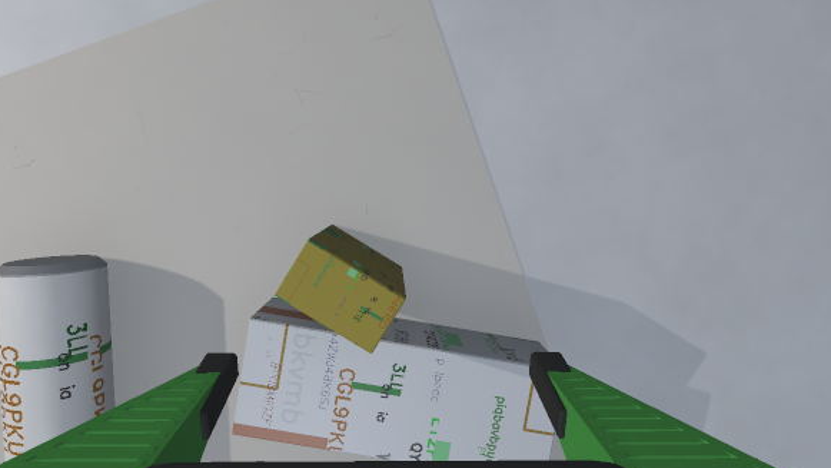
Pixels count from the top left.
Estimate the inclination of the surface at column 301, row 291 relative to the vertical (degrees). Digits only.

90

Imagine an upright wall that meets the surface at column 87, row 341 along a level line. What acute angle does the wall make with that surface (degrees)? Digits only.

25

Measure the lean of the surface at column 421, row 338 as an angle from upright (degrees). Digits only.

0

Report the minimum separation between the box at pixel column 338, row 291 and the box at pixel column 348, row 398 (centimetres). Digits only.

0.5

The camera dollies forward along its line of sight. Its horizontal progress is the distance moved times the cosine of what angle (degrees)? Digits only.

84

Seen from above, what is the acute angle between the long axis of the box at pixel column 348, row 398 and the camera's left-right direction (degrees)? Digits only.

10

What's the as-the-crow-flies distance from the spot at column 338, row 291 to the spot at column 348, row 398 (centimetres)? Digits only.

7.5

